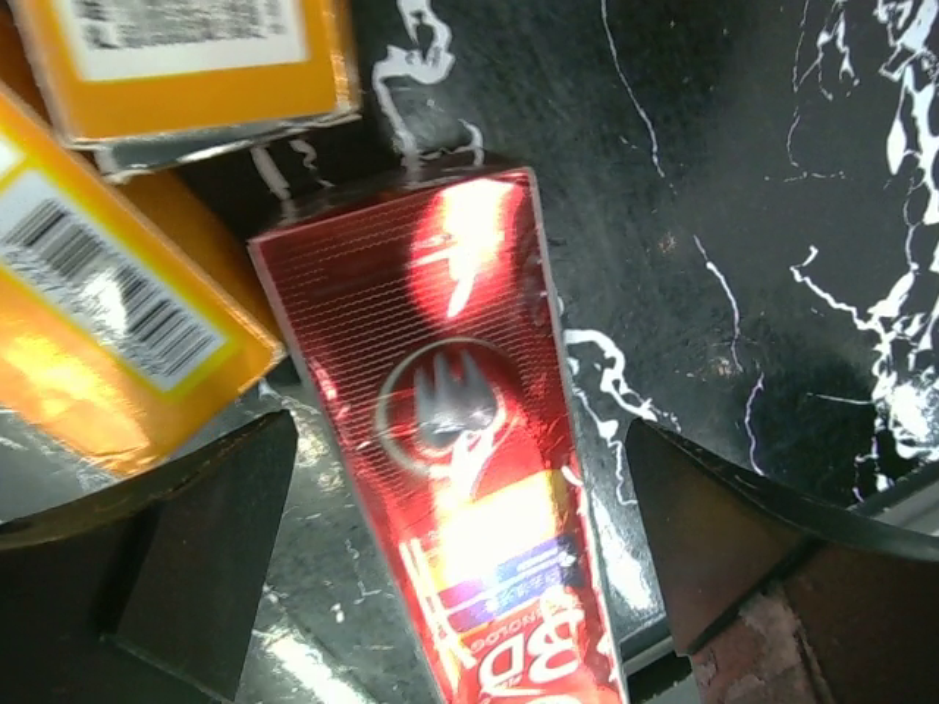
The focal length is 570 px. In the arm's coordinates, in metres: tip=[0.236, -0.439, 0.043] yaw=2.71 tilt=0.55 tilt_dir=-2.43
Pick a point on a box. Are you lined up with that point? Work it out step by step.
Box: pixel (184, 69)
Where the gripper would land: (464, 431)
Error right in the image ≈ -0.051 m
Error up in the image ≈ 0.083 m
Image right, in the arm's axes = (cos(yaw), sin(yaw)) = (cos(2.71), sin(2.71)) = (-0.908, 0.418)
Image up, in the arm's axes = (-sin(yaw), cos(yaw)) = (-0.418, -0.908)
Move = error right * image right + error up * image up = -0.051 * (-0.908, 0.418) + 0.083 * (-0.418, -0.908) = (0.012, -0.097) m
Goal = tip + move = (0.236, -0.439) + (0.012, -0.097) = (0.248, -0.536) m
Distance to move = sqrt(0.012^2 + (-0.097)^2) = 0.098 m
Lined up (within 0.02 m)? 0.098 >= 0.02, so no
